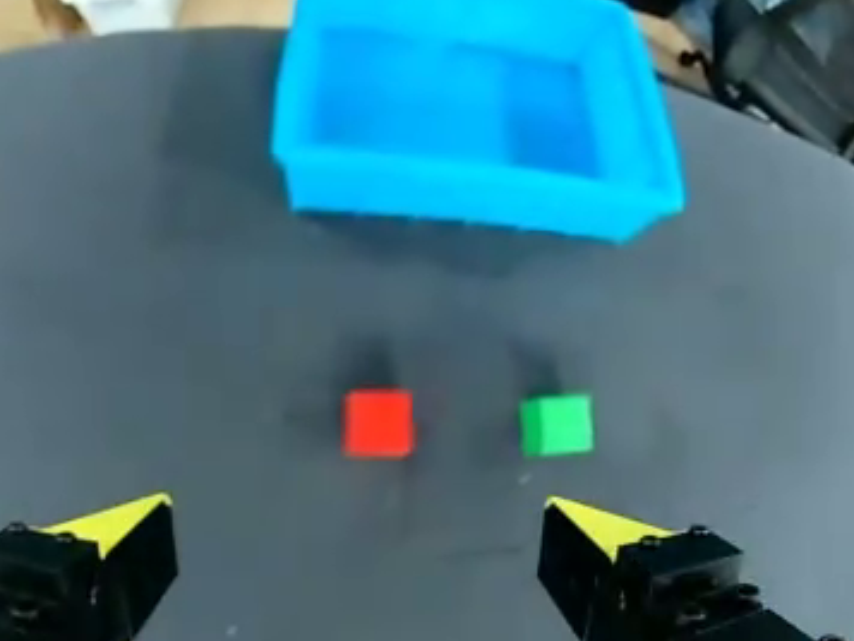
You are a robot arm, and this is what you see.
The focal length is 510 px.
[INFO] the red cube at (380,433) measured width: 3.2 cm
[INFO] the blue plastic box at (449,90) z distance from camera: 32.3 cm
